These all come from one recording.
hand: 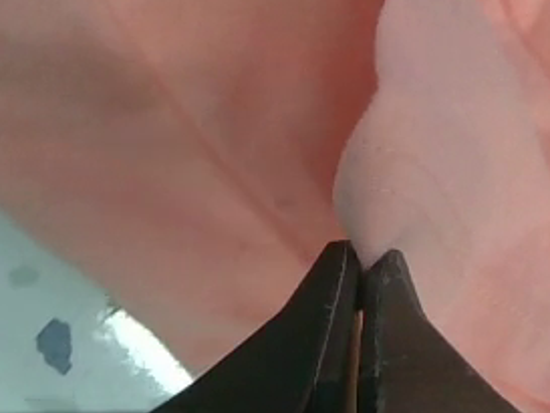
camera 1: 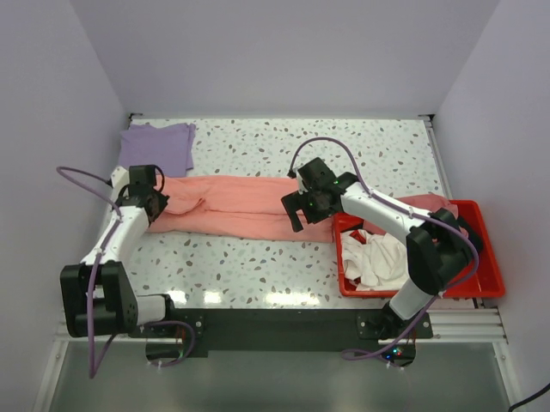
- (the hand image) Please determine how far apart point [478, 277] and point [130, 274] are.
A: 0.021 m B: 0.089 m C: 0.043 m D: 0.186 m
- B
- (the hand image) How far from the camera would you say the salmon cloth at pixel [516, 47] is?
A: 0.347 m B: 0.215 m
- B
